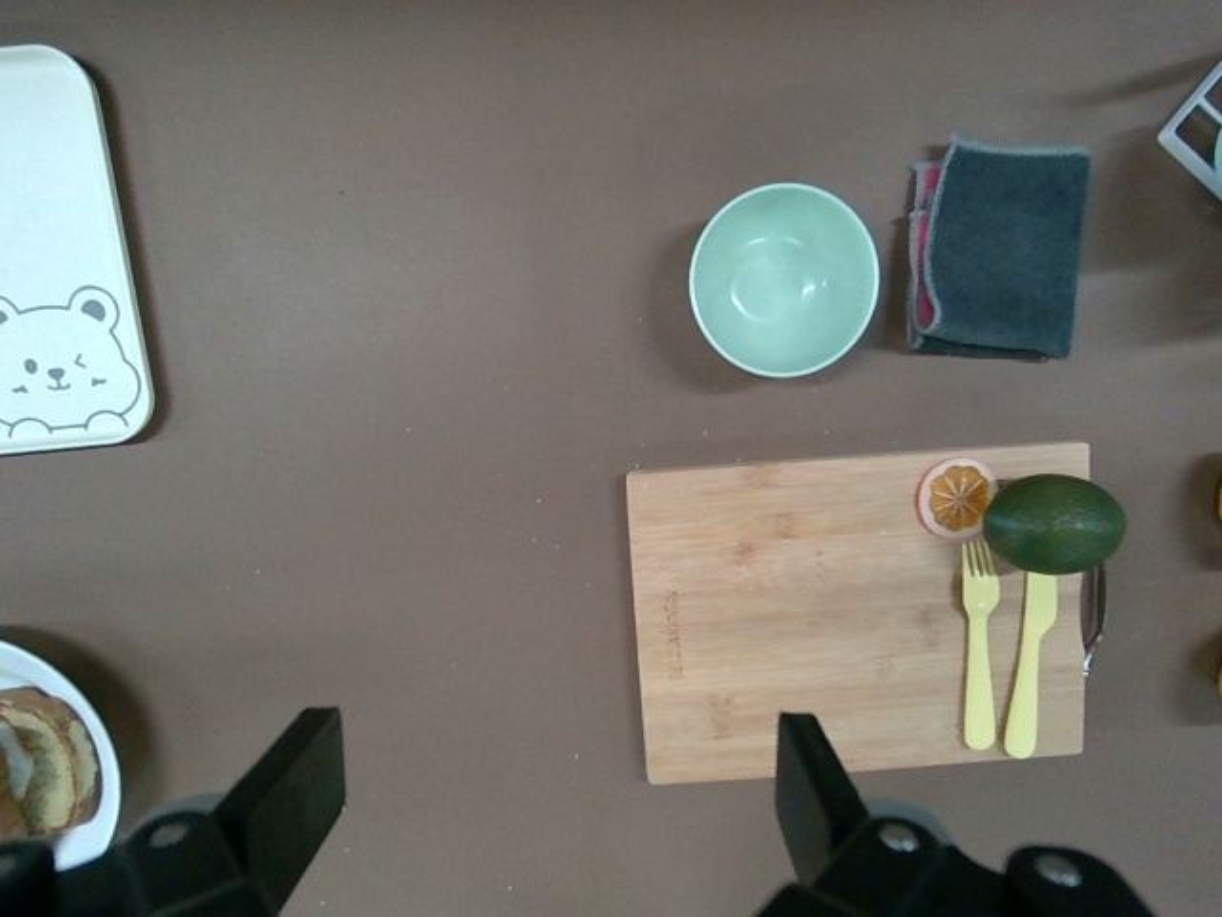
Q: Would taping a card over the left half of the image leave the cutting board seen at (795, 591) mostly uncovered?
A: yes
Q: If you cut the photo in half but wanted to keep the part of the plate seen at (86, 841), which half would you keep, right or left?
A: left
